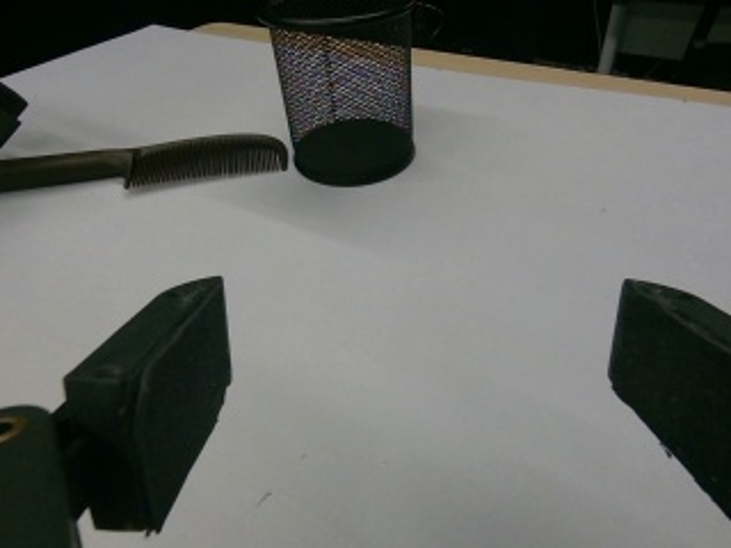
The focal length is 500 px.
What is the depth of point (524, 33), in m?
1.753
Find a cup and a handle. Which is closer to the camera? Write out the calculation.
Cup: pixel (341, 39), depth ≈ 25.4 cm
Handle: pixel (1, 176), depth ≈ 32.5 cm
Compare the depths: 25.4 < 32.5
Answer: cup
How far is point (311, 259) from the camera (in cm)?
26.3
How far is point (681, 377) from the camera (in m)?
0.077
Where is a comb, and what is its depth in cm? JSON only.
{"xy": [218, 156], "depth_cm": 33.7}
